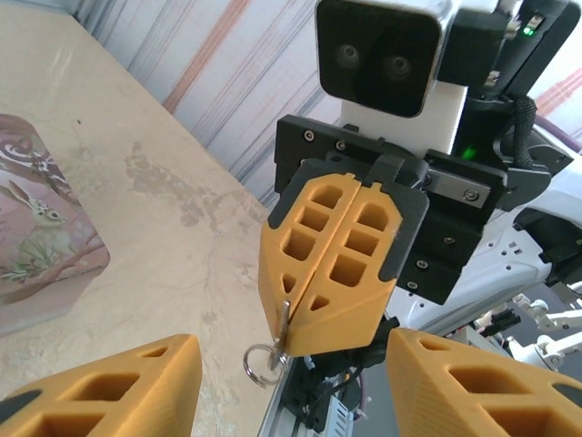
The distance from the camera to the point at column 140, row 343 is 36.8 cm.
Of the point at column 386, row 138 and the point at column 391, row 407, the more remote from the camera is the point at column 391, row 407.
From the camera's viewpoint, the closer of the point at column 59, row 325 and the point at column 549, row 234 is the point at column 59, row 325.
The estimated distance from the point at column 157, row 134 to the point at column 391, row 407 is 62.0 cm.
